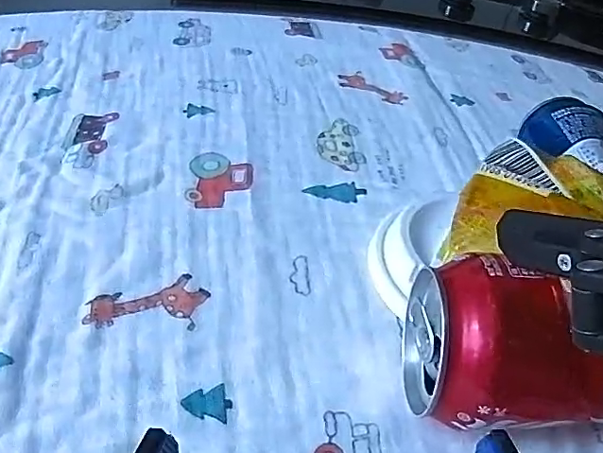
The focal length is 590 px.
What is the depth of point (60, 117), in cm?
31.2
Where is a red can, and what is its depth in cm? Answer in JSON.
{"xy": [492, 353], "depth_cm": 17.4}
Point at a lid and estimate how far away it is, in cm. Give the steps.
Position in the image: (424, 332)
Endpoints: (424, 268), (424, 414)
Apparent size = 414 − 268 = 146 px
Actual size ≈ 5.1 cm
Distance = focal length × actual size / apparent size = 590 × 5.1 / 146 = 20.6 cm
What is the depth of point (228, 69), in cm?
37.2
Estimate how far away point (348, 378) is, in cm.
22.4
